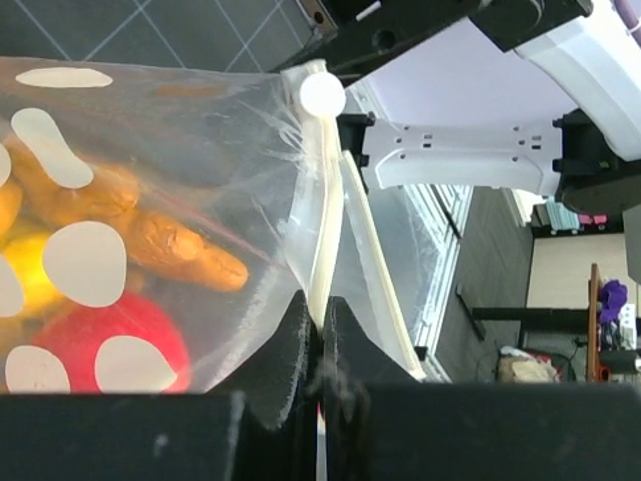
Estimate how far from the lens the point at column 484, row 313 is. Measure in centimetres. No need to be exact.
348 cm.
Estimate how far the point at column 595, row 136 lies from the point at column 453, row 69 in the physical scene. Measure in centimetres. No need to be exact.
38 cm.
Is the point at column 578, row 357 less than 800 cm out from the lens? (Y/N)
Y.
